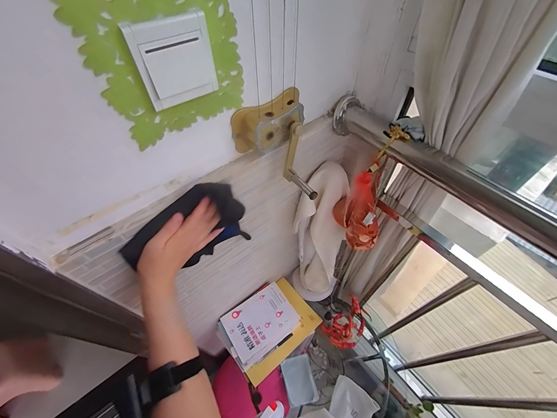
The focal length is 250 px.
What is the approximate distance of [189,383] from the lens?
12.87 inches

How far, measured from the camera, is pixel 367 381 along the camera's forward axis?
3.973 feet

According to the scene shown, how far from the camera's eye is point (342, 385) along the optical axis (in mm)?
745

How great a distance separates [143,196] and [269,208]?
0.266 meters

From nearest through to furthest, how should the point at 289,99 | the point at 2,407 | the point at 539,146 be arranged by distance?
the point at 289,99 → the point at 539,146 → the point at 2,407

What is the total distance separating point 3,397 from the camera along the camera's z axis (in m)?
1.110

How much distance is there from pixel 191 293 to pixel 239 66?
483 mm

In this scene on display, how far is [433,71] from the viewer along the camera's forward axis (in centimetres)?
37.3

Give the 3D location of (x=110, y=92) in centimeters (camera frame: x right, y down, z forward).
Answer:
(-17.5, -12.2, 25.8)

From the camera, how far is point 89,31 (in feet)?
0.722

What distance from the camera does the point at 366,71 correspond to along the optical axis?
49.0 centimetres

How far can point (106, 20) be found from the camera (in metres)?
0.222

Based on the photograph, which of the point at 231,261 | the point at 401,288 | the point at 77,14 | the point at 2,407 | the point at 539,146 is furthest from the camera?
the point at 401,288

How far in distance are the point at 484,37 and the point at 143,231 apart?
0.512 meters

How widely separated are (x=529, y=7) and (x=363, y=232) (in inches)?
16.36

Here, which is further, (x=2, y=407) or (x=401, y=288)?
(x=401, y=288)

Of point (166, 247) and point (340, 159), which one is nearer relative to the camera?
point (166, 247)

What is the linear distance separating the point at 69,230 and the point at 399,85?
1.853 feet

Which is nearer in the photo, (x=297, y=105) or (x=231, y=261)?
(x=297, y=105)

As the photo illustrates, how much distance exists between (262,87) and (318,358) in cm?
131.7

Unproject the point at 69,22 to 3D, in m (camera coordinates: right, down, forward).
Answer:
(-0.177, -0.158, 0.209)

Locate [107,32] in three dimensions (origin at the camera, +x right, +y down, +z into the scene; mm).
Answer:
(-157, -161, 227)

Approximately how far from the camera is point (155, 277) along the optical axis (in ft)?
1.166
